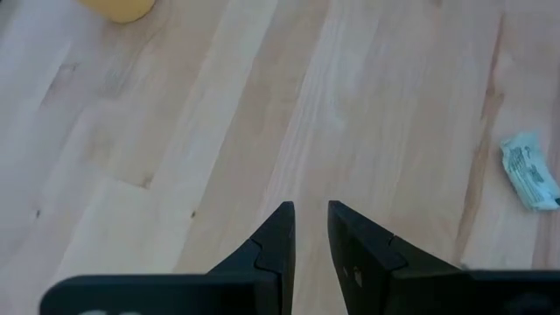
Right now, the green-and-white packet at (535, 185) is 0.183 m from the gripper tips.
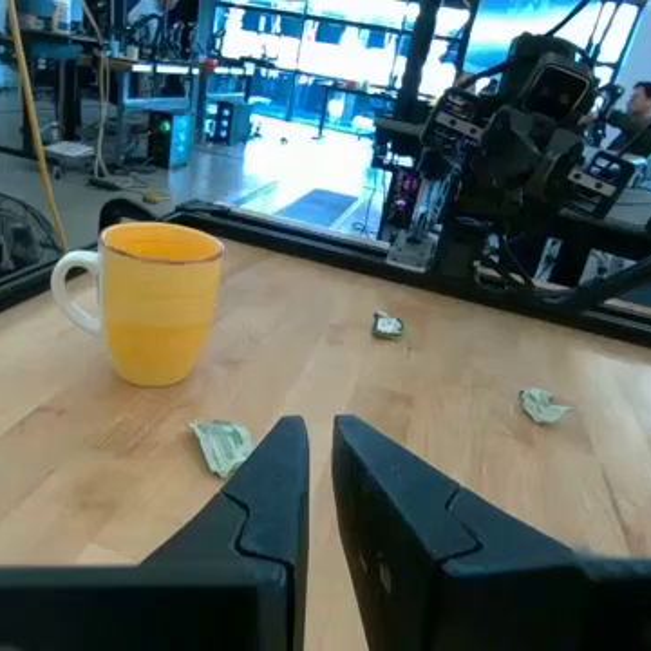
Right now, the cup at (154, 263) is 0.285 m from the gripper tips.
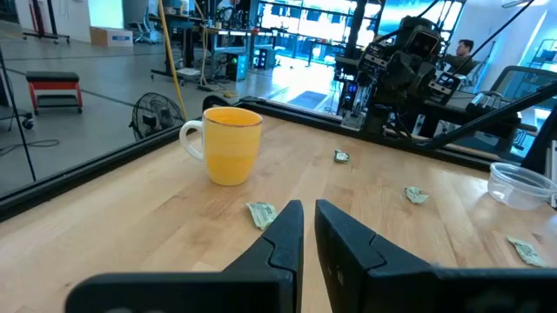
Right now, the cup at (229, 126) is 0.286 m from the gripper tips.
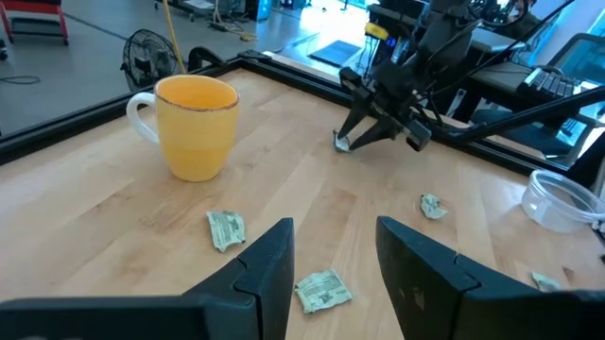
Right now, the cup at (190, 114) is 0.235 m from the gripper tips.
